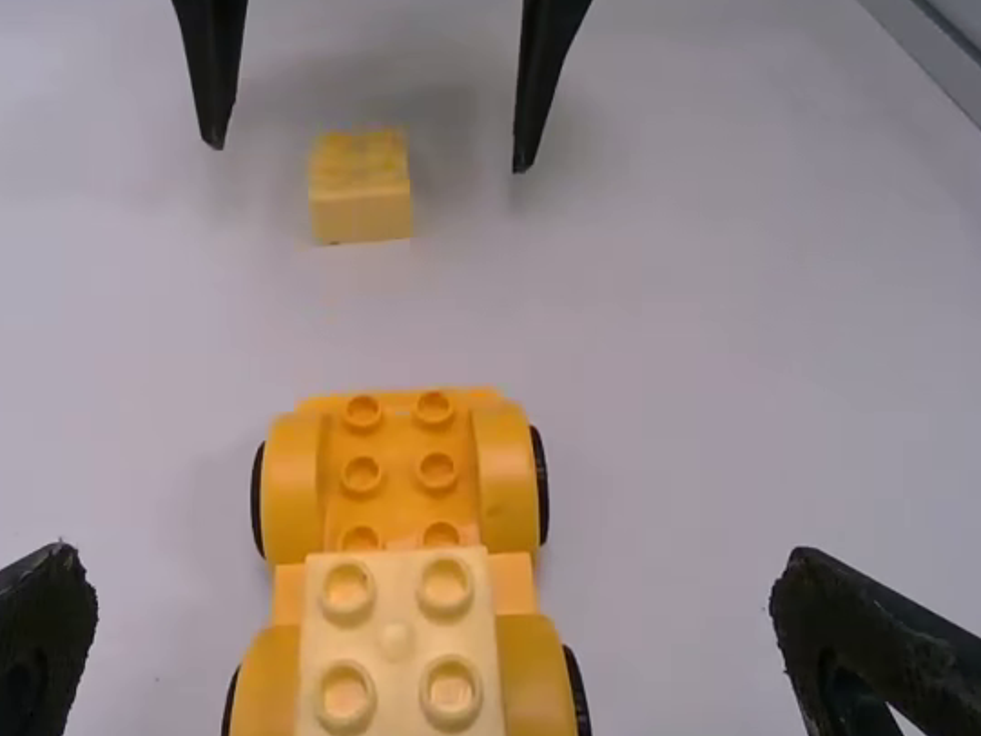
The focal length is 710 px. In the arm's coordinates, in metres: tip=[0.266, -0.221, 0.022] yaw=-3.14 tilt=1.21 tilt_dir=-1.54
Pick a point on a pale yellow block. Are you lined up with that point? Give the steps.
Pale yellow block: at (399, 682)
Spot straight below the gripper: (443, 649)
Error right in the image ≈ -0.007 m
Error up in the image ≈ -0.005 m
Image right, in the arm's axes = (cos(yaw), sin(yaw)) = (cos(-3.14), sin(-3.14)) = (-1.000, -0.002)
Image up, in the arm's axes = (-sin(yaw), cos(yaw)) = (0.002, -1.000)
Move = error right × image right + error up × image up = -0.007 × (-1.000, -0.002) + (-0.005) × (0.002, -1.000) = (0.007, 0.005) m
New position = tip + move = (0.266, -0.221) + (0.007, 0.005) = (0.273, -0.216) m
Length of the move = √(0.007² + 0.005²) = 0.009 m
Lined up (within 0.02 m)? 0.009 < 0.02, so yes
